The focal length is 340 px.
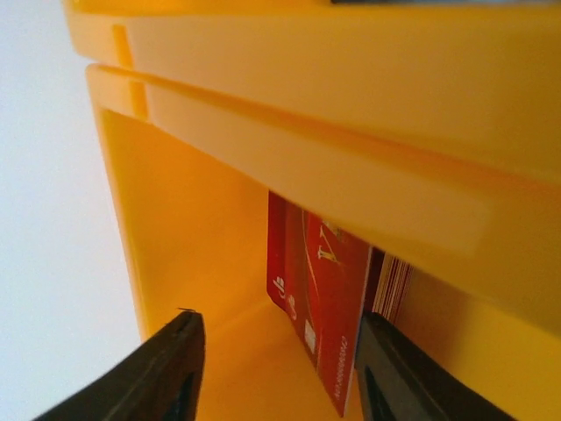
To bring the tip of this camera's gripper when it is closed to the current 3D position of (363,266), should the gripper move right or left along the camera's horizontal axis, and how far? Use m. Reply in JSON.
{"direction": "right", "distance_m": 0.021}

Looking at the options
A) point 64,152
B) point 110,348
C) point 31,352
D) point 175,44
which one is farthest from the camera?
point 110,348

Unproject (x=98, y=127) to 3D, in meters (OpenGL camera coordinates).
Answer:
(-0.047, 0.021, -0.089)

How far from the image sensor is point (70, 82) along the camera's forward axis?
213mm

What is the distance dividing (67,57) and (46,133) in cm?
4.9

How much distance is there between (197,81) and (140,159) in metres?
0.055

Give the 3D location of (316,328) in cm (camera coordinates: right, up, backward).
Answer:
(1.3, -4.1, -11.7)

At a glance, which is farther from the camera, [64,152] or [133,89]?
[64,152]

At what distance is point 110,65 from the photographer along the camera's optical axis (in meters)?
0.074

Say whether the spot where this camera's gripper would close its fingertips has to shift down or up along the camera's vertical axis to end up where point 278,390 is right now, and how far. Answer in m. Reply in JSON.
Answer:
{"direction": "down", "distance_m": 0.033}

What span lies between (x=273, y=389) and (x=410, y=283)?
0.207 feet

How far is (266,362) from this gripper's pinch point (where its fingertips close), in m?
0.048

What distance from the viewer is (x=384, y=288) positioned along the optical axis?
102mm

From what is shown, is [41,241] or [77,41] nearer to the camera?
[77,41]

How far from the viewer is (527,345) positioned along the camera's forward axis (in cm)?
9.9

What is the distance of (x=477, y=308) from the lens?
0.107 meters

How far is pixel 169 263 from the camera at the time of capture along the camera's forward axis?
4.70 inches

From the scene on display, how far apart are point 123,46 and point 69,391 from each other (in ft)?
1.054

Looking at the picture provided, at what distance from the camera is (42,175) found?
0.219 m

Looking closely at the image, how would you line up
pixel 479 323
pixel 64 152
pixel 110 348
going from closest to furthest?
1. pixel 479 323
2. pixel 64 152
3. pixel 110 348

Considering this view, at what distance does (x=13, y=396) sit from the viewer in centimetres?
25.4

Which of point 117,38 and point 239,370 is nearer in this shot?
point 117,38

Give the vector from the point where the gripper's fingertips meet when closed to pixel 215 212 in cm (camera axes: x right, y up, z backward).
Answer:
(-2.3, 3.2, -2.8)

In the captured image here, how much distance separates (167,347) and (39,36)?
21.1 cm

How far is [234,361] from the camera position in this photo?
135mm

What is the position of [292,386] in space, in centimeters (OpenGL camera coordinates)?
(0.5, -6.6, -12.7)

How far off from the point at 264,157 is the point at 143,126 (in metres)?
0.061
